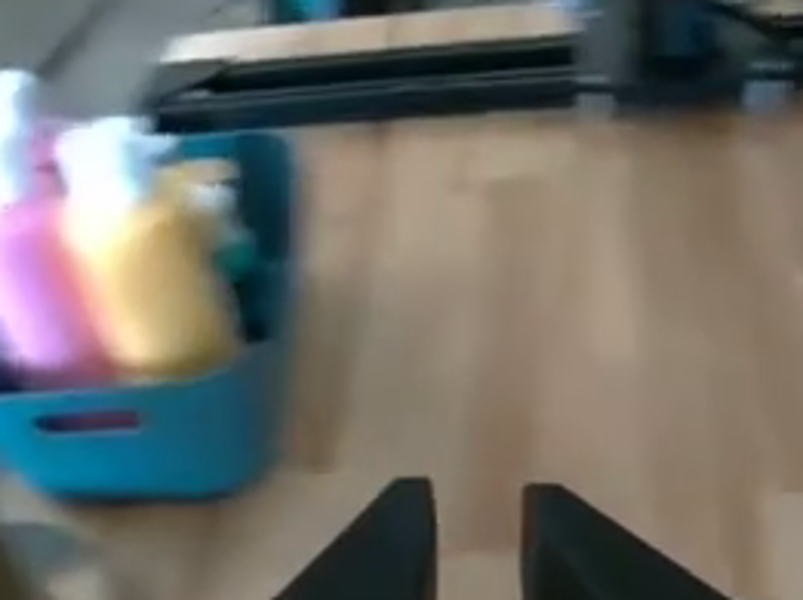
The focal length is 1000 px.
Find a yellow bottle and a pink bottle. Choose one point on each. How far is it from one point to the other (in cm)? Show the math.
Yellow bottle: at (152, 284), depth ≈ 37.7 cm
Pink bottle: at (1, 250), depth ≈ 37.6 cm
Difference across the image ≈ 5.8 cm
Depth difference = 37.7 - 37.6 = 0.1 cm
Distance = √(difference across the image² + depth difference²) = √(5.8² + 0.1²) = 5.8 cm
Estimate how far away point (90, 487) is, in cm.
43.0
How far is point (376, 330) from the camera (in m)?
0.52
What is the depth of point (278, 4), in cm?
212.6
